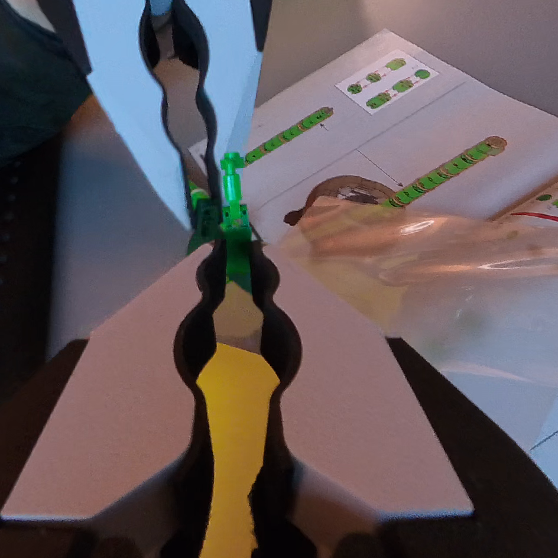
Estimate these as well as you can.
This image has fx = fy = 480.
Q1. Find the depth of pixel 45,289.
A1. 31.0 centimetres

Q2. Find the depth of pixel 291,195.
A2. 30.3 centimetres

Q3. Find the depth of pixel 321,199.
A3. 29.1 centimetres

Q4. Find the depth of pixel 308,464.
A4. 7.0 centimetres

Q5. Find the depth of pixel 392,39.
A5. 36.4 centimetres

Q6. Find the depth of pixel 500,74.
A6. 31.1 centimetres

